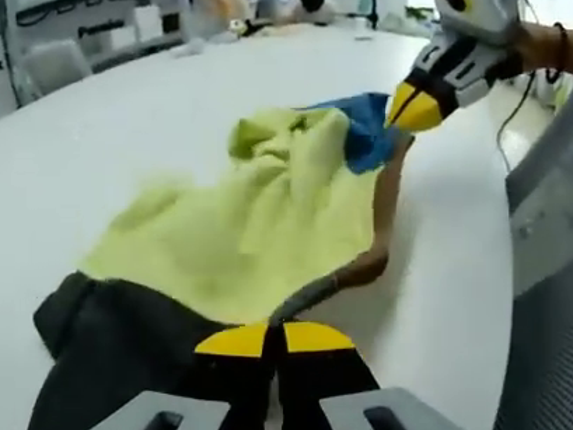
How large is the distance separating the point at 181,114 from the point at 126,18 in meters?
2.359

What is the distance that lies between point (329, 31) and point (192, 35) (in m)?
0.768

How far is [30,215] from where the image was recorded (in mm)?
254

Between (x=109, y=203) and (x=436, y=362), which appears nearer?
(x=436, y=362)

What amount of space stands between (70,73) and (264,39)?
86.8 centimetres

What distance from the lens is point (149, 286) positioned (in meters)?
0.176

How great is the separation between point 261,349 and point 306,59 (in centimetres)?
84.8

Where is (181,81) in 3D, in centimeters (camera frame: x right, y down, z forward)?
(-24.5, -30.9, 61.7)

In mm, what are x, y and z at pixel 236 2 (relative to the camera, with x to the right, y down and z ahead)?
(-258, -1132, 1281)

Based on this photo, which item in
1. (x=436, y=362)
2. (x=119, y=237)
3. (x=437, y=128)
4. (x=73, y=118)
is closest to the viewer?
(x=436, y=362)

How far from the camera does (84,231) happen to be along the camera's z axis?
0.792 ft

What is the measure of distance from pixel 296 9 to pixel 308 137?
2.195m

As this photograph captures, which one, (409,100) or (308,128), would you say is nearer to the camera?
(409,100)

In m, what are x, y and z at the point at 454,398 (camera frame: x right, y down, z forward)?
(0.103, 0.114, 0.135)

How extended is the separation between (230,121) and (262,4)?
365.6cm

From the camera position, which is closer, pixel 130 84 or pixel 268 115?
pixel 268 115

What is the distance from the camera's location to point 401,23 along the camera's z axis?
8.773 feet

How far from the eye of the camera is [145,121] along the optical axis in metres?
0.439

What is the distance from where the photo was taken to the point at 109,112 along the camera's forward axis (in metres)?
0.488

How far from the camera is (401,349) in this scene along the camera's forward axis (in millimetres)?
167

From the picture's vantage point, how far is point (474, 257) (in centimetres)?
22.0

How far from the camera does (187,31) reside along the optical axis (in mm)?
1158

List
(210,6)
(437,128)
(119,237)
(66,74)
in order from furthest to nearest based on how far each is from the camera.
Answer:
(210,6) → (66,74) → (437,128) → (119,237)
